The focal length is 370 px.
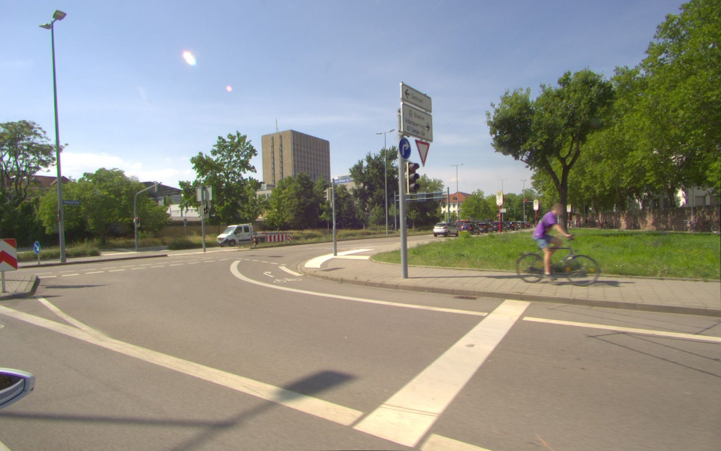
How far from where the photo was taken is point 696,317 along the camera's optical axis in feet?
20.7

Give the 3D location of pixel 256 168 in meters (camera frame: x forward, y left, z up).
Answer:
(53.96, 15.30, 8.94)

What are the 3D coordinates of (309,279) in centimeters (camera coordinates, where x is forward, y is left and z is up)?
(1146, 160, -142)

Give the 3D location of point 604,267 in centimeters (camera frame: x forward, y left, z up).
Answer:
(1000, -659, -91)

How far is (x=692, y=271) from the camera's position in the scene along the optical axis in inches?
356

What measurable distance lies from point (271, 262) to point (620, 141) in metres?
37.2

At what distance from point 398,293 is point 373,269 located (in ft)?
11.7

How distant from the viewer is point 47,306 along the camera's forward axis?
7550 mm

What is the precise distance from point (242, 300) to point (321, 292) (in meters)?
1.97

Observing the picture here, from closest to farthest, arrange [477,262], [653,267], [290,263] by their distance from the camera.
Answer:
[653,267] → [477,262] → [290,263]

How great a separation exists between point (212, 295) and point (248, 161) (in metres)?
47.4

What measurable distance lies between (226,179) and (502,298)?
54.2 metres

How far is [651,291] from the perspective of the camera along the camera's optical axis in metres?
7.82

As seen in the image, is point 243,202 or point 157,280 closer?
point 157,280

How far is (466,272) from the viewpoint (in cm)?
1129

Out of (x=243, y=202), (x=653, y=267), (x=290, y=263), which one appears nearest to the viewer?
(x=653, y=267)

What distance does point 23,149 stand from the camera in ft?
158

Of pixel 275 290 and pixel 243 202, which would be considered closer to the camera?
pixel 275 290

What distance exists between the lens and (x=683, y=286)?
830cm

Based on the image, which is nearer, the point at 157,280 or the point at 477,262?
the point at 157,280

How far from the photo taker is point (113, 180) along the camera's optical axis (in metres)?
38.3

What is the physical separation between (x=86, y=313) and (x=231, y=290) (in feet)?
10.2

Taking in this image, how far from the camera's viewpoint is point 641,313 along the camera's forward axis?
668cm
